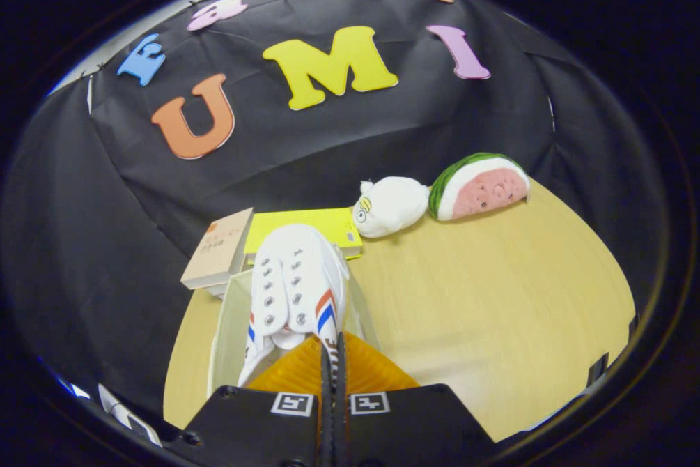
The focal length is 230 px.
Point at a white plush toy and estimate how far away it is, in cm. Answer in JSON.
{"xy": [391, 205], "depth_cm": 47.1}
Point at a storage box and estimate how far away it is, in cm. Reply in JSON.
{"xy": [236, 296], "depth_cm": 32.1}
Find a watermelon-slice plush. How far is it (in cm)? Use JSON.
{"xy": [481, 185], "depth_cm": 41.1}
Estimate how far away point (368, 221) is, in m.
0.500
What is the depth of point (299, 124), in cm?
58.2
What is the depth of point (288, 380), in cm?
8.8
